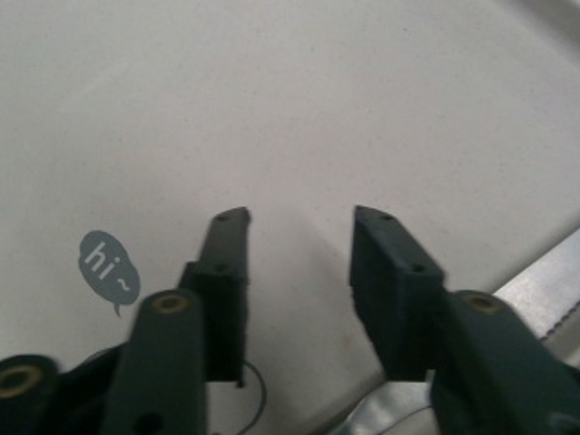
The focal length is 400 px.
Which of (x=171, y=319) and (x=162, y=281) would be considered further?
(x=162, y=281)

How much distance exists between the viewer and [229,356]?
7.7 centimetres

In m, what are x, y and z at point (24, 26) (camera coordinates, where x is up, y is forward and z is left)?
(0.086, 0.169, 0.120)

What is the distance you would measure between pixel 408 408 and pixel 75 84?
17.6cm

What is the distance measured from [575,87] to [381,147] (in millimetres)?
68

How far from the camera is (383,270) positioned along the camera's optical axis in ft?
0.27

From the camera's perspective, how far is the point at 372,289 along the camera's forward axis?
0.09 meters

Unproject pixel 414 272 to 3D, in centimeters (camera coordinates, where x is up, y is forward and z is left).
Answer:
(-1.0, 7.5, -2.3)

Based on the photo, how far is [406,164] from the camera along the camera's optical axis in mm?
141

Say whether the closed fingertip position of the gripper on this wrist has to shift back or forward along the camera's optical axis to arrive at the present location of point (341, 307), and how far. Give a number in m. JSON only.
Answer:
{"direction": "forward", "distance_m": 0.020}

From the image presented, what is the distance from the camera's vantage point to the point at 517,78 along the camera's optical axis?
14.4cm

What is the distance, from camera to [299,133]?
0.15 meters

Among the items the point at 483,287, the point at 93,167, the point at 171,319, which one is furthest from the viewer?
the point at 93,167

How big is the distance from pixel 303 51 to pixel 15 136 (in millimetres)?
124

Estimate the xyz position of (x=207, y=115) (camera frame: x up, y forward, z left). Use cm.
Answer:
(4.0, 15.2, 3.2)

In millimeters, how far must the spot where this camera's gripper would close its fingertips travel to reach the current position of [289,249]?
26

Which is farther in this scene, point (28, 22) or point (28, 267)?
point (28, 22)

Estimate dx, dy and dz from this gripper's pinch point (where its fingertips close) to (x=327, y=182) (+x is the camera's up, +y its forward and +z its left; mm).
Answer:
(19, 30, -12)

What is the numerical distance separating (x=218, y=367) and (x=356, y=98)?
0.11 metres

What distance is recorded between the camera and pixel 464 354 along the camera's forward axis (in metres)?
0.06

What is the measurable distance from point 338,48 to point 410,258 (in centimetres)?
10.5

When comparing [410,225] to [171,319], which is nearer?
[171,319]

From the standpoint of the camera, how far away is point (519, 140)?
140 mm

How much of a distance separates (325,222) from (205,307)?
7.3 centimetres

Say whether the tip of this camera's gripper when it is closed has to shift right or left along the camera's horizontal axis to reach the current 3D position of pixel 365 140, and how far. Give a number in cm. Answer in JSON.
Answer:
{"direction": "right", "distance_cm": 2.6}

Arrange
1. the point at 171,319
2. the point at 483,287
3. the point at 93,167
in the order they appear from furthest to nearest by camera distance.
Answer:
the point at 93,167 → the point at 483,287 → the point at 171,319

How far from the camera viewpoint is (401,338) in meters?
0.08
